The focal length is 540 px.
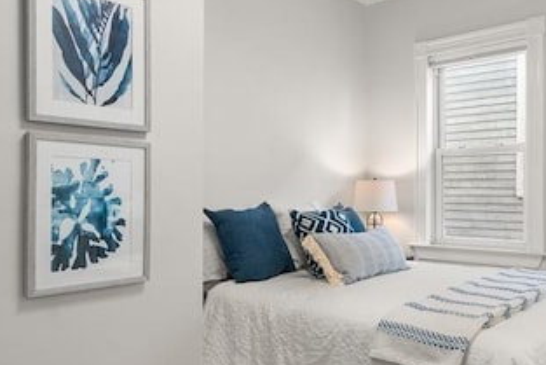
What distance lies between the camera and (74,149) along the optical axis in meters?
2.13

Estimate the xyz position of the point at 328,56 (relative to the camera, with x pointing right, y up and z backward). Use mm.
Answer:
(434, 939, -4101)

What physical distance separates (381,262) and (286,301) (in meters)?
0.68

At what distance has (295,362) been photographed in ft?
7.49

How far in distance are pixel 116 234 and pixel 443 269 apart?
1.77 meters

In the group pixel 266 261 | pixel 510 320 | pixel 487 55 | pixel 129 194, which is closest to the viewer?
pixel 510 320

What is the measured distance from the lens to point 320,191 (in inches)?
157

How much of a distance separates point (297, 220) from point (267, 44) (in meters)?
1.33

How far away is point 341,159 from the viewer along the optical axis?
418cm

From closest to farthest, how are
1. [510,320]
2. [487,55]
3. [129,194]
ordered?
[510,320] → [129,194] → [487,55]

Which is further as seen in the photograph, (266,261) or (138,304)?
(266,261)

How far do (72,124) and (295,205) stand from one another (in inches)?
76.2

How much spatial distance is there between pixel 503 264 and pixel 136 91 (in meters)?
2.61

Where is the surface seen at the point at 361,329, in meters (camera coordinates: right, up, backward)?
(0.35, -0.57, -2.07)

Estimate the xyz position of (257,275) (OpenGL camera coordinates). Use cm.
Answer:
(-7, -47, -279)

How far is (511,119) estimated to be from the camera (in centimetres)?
363

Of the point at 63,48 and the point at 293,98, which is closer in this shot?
the point at 63,48

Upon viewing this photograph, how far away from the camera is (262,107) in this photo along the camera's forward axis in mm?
3617

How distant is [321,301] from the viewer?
234cm

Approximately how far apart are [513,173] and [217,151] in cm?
201

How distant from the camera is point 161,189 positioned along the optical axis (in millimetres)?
2425

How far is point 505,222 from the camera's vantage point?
3630mm

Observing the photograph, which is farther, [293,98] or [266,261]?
[293,98]
